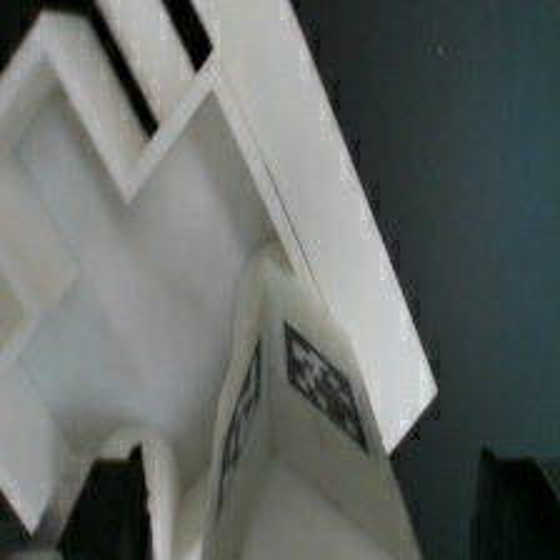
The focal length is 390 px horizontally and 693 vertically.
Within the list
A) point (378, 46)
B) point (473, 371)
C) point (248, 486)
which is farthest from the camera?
point (473, 371)

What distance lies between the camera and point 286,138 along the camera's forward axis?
0.115 m

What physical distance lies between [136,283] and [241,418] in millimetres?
74

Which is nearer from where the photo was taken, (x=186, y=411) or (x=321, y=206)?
(x=321, y=206)

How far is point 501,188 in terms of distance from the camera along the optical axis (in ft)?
0.507

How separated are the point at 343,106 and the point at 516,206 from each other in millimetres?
74

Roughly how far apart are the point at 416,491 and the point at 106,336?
134 millimetres

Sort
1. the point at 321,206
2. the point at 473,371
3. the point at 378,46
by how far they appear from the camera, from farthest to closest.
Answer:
the point at 473,371
the point at 378,46
the point at 321,206

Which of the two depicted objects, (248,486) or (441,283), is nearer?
(248,486)

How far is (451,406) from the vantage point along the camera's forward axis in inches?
6.65

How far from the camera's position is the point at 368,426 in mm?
92

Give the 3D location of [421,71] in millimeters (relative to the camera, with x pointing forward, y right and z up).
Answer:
(144, 50, 42)

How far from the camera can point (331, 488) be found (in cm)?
6.4

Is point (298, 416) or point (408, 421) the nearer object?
point (298, 416)

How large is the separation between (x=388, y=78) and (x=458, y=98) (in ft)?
0.089

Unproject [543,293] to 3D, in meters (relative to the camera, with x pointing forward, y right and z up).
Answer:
(0.164, 0.107, -0.004)

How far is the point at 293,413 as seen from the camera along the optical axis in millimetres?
72

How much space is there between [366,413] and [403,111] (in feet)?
0.253

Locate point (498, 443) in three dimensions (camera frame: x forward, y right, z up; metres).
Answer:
(0.174, 0.094, -0.042)

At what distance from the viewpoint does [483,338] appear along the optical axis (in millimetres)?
165

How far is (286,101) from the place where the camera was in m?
0.113

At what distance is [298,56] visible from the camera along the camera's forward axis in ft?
0.364

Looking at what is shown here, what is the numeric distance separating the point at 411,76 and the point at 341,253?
0.170ft
